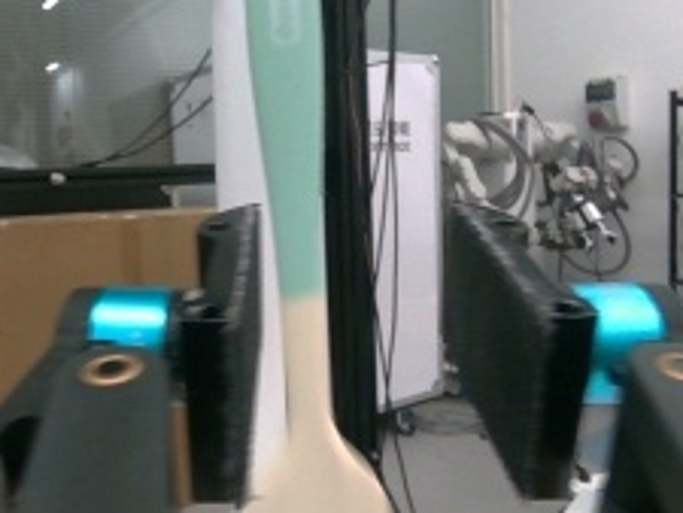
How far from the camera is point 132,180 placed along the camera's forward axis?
122.4cm

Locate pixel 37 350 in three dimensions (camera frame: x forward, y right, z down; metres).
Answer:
(1.727, -0.821, 0.255)

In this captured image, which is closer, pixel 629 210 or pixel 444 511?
pixel 444 511

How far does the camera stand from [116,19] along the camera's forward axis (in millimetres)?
2795

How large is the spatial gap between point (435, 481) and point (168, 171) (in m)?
1.51

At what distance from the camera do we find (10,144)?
259.2 cm

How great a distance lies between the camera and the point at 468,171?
2.98m

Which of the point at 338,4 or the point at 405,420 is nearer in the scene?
the point at 338,4

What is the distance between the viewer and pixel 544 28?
3.64 m

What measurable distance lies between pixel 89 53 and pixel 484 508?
2343 mm

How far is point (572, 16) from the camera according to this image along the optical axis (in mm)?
3518

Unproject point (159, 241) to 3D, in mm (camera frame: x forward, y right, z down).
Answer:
(1935, -546, -46)

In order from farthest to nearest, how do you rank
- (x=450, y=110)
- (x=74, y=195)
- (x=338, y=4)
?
(x=450, y=110) → (x=74, y=195) → (x=338, y=4)

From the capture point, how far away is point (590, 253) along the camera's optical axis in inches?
138.77

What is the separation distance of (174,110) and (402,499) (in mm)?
1884

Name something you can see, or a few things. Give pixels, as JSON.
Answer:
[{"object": "spoon", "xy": [283, 101]}]

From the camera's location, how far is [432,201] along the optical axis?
2.66m

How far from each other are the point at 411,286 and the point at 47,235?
140.0 centimetres
